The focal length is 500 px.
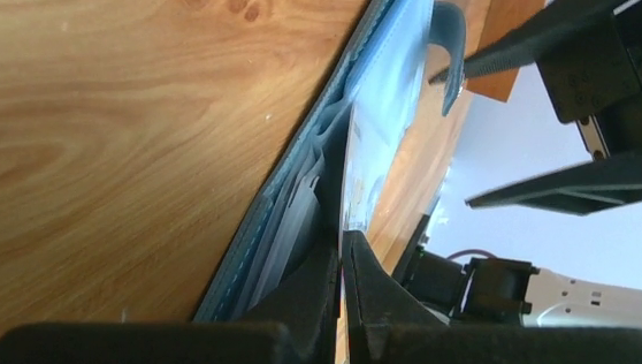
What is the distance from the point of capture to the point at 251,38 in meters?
0.09

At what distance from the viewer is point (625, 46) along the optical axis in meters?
0.23

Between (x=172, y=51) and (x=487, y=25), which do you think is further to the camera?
(x=487, y=25)

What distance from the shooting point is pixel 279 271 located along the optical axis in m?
0.12

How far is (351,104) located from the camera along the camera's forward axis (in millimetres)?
135

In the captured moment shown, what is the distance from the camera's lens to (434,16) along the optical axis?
0.18m

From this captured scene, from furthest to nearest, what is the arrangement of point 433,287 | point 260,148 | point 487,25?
point 433,287 → point 487,25 → point 260,148

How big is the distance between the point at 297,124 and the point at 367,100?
0.133ft

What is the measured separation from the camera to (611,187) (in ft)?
0.70

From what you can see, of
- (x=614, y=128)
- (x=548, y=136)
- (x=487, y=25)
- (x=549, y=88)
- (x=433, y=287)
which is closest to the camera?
(x=614, y=128)

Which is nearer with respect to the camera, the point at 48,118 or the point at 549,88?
the point at 48,118

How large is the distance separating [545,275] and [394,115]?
1.371 ft

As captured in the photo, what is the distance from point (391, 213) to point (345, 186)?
0.21 metres

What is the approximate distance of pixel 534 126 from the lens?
78.3cm

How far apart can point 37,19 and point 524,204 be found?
0.722 feet

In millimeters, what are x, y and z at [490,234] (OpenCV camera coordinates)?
(304, 93, 875)

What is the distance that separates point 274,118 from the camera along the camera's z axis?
106mm

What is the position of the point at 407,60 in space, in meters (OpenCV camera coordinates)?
(0.032, -0.044, 0.177)

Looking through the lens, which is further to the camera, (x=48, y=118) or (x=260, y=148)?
(x=260, y=148)

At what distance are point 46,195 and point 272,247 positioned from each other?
65 mm

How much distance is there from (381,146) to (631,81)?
140mm

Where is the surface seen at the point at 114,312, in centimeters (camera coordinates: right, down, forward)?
(-3.1, 2.0, 7.7)

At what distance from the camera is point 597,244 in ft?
2.65
